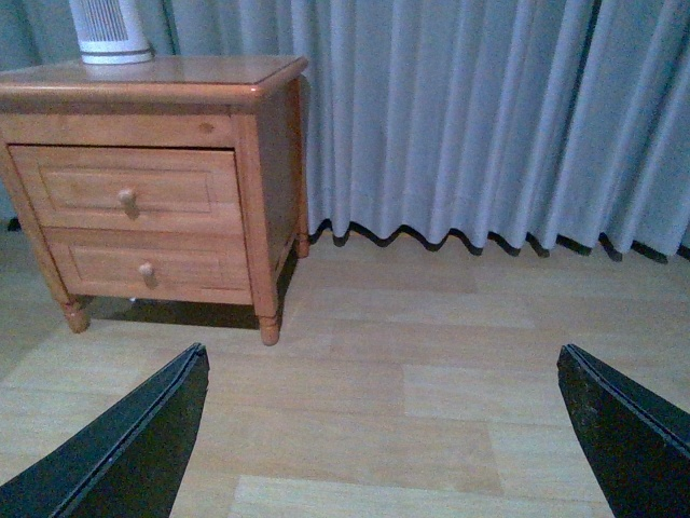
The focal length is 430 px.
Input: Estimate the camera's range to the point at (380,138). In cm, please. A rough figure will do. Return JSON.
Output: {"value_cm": 104}
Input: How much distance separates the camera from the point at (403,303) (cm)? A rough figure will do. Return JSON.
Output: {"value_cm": 103}
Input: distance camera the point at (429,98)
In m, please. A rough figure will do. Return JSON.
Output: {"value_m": 0.99}
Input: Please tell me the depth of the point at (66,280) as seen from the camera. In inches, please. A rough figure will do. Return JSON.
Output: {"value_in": 31}
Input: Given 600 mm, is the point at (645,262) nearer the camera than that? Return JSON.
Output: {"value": false}
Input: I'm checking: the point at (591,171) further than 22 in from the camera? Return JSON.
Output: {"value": true}
